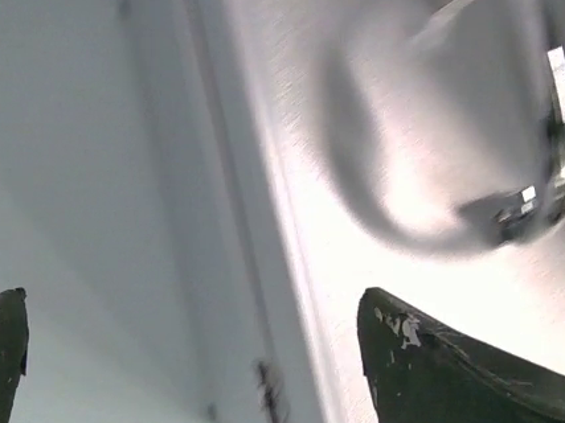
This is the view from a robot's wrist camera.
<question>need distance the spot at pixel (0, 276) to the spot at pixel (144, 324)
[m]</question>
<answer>0.080 m</answer>
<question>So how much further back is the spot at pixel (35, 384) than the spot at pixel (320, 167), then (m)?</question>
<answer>0.096 m</answer>
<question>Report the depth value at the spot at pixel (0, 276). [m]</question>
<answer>0.278 m</answer>
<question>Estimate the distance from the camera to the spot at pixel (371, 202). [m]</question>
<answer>0.185 m</answer>
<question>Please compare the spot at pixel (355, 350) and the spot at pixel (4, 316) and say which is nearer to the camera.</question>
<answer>The spot at pixel (4, 316)</answer>
